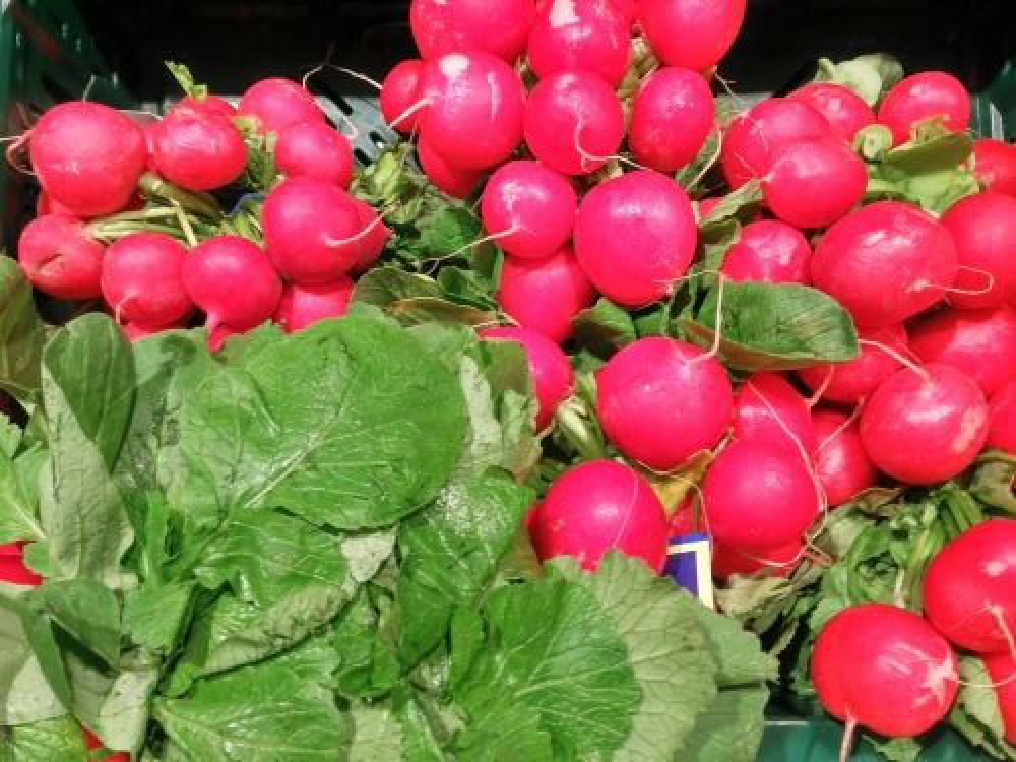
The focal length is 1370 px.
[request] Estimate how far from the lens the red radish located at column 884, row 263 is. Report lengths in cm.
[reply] ~34.4 centimetres
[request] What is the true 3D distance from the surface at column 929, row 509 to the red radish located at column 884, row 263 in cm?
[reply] ~6.7 centimetres
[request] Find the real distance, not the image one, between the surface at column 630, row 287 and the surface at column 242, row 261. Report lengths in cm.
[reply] ~10.5 centimetres
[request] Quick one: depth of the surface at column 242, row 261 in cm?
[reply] ~36.9 centimetres
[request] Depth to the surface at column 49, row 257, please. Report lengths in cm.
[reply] ~37.8 centimetres
